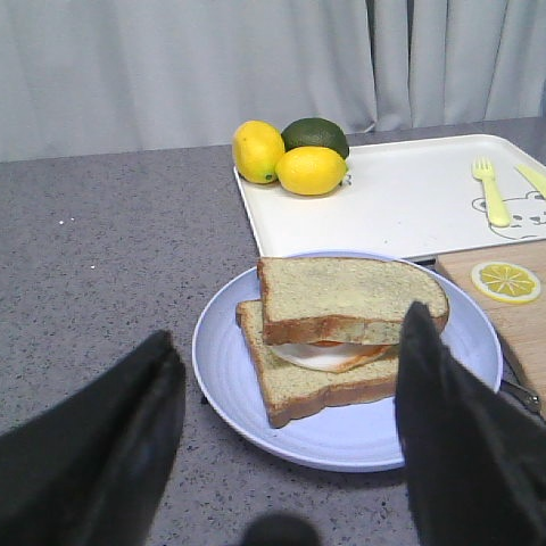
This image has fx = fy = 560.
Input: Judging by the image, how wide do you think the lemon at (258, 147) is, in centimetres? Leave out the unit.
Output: 6.3
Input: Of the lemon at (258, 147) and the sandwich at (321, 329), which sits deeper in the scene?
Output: lemon
